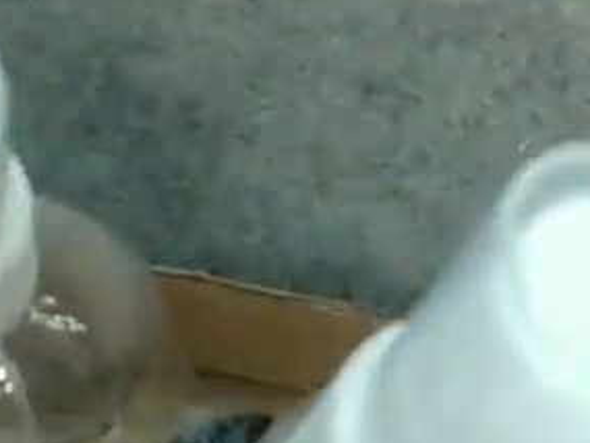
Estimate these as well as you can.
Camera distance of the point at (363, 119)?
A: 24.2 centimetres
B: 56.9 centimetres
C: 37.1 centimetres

A

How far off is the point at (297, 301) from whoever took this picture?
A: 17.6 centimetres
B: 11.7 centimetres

A

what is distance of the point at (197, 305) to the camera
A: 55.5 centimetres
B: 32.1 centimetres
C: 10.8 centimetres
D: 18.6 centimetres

D

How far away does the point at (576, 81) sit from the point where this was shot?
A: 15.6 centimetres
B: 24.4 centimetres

B

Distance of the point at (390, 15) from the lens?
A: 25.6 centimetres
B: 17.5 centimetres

A

